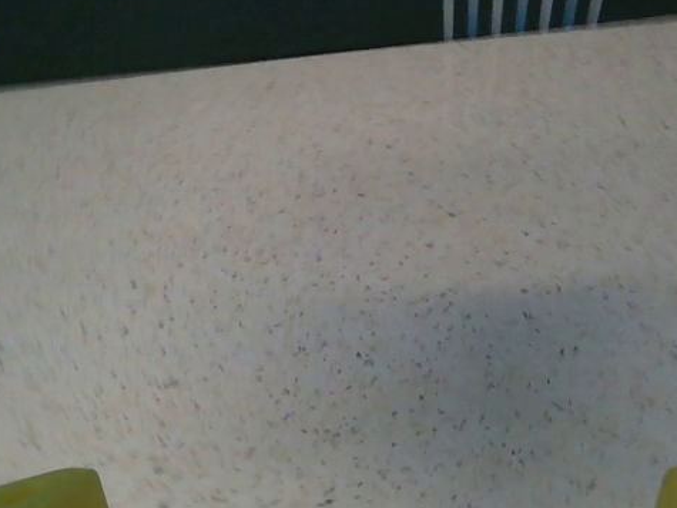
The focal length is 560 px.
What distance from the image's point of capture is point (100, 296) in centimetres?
33.0

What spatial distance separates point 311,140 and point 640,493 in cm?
28.6

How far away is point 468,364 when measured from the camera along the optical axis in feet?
0.874

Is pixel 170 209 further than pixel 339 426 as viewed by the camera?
Yes

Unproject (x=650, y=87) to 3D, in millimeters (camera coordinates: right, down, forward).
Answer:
(214, -114, 375)

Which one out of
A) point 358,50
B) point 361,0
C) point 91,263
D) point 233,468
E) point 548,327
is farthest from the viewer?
point 358,50

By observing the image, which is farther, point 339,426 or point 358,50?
point 358,50

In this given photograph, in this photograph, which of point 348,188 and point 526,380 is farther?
point 348,188

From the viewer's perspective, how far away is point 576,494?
221 mm

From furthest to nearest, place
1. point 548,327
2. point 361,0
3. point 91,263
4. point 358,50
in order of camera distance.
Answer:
1. point 358,50
2. point 361,0
3. point 91,263
4. point 548,327

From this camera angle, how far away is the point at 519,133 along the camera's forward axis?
365 mm

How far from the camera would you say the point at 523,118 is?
37.3cm

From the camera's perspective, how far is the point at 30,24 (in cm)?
45.0

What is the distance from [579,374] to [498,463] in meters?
0.059

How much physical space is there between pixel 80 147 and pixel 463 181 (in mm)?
280

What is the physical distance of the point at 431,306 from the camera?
0.291m

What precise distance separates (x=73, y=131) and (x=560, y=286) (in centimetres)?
36.8

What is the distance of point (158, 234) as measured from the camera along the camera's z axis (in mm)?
355

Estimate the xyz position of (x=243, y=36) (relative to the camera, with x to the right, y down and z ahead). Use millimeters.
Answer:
(-74, -170, 451)

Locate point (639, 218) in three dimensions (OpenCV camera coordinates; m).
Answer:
(0.170, -0.020, 0.306)

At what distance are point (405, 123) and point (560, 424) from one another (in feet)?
0.749

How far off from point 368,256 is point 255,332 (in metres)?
0.076

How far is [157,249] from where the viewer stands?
34.7cm
